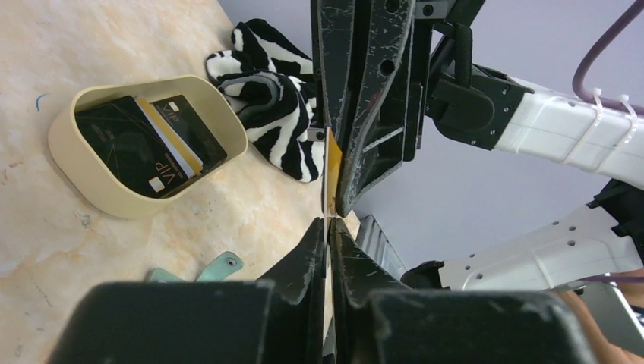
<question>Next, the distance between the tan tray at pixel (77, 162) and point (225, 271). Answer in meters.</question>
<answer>0.143</answer>
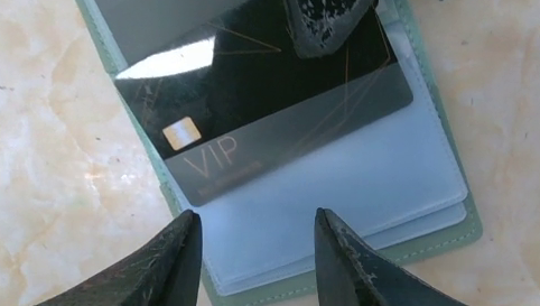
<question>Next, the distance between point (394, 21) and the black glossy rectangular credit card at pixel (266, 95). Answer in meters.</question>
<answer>0.048</answer>
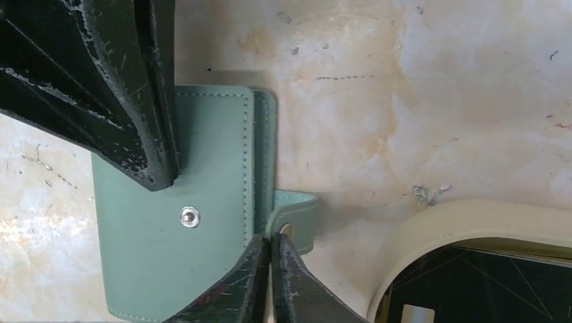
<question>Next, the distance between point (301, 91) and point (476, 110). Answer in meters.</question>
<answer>0.065</answer>
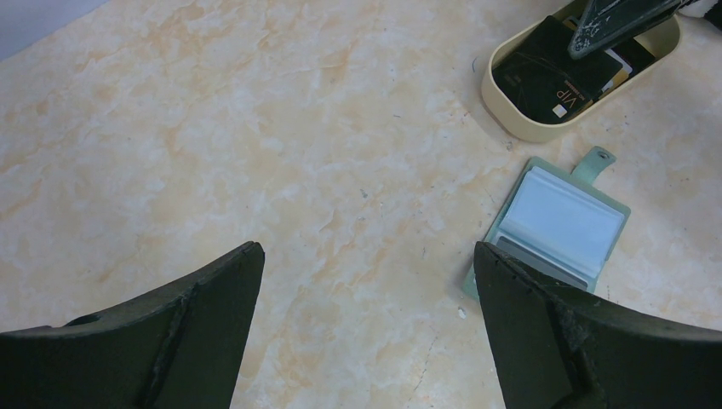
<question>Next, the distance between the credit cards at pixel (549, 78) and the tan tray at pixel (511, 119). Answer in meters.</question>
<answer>0.059</answer>
